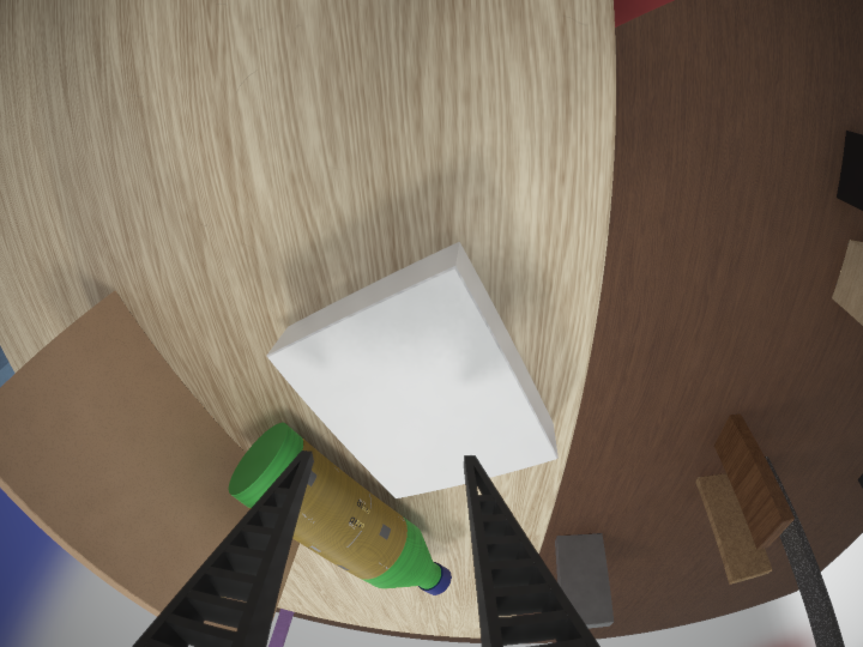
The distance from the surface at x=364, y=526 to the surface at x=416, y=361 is 14.6 cm.
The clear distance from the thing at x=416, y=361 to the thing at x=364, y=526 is 2.8 cm.
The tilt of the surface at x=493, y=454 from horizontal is 0°.
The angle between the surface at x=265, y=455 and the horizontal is 90°.
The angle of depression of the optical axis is 58°.
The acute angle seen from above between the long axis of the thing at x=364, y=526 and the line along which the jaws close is 51°.
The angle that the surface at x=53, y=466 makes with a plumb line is 0°.
